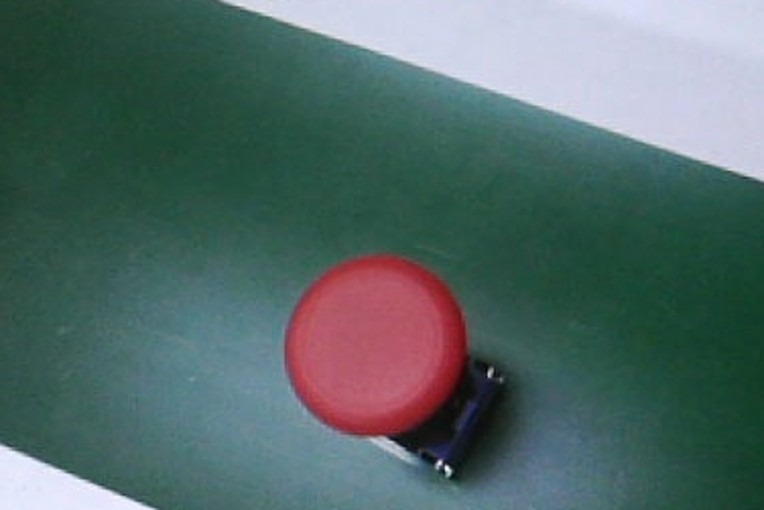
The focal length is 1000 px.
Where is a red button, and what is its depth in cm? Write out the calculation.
Position in the image: (376, 330)
Edge pixels: (285, 344), (466, 344)
Size in pixels = 466 − 285 = 181 px
Real size ≈ 3.5 cm
Depth = focal length × real size / size in pixels = 1000 × 3.5 / 181 = 19.3 cm
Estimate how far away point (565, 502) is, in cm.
26.8
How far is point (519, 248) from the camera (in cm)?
28.5
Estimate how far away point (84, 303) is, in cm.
29.3
